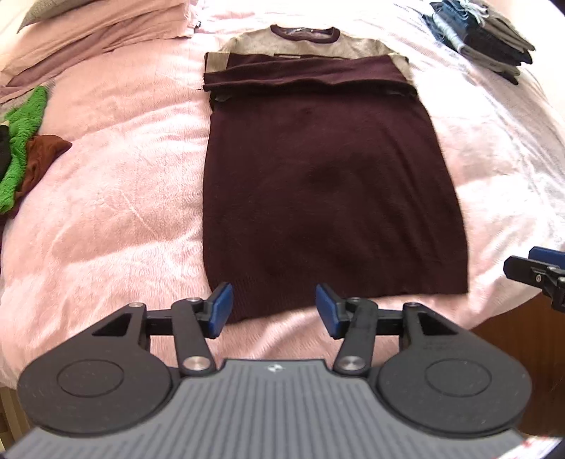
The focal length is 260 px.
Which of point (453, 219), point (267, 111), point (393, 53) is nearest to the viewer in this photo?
point (453, 219)

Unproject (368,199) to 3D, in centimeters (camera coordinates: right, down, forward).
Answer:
(11.7, -3.9, 32.4)

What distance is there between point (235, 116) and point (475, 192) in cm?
41.2

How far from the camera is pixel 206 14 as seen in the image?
568mm

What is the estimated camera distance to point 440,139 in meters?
0.37

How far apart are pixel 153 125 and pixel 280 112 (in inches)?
8.49

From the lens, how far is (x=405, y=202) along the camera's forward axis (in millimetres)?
325

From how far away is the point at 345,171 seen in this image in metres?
0.34

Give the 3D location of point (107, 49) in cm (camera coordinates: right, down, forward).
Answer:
(-46.7, -50.1, 48.8)

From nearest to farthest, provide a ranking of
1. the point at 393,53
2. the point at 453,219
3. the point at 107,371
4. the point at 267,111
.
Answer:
the point at 107,371 < the point at 453,219 < the point at 267,111 < the point at 393,53

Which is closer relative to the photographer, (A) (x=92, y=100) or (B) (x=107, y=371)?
(B) (x=107, y=371)

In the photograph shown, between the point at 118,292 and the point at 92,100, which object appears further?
the point at 92,100

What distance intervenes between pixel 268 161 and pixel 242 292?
6.90 inches

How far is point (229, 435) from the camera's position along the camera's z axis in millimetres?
40

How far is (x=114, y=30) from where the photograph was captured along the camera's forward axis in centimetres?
45.9

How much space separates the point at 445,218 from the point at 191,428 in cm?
38.3

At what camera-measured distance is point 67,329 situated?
252 millimetres

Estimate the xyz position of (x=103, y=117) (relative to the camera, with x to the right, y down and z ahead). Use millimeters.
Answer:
(-346, -225, 411)

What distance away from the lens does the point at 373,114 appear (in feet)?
1.27

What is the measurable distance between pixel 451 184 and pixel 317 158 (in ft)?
0.71

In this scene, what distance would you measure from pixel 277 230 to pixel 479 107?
1.790 feet

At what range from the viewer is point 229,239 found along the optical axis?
301 millimetres

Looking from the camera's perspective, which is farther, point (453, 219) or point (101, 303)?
point (453, 219)
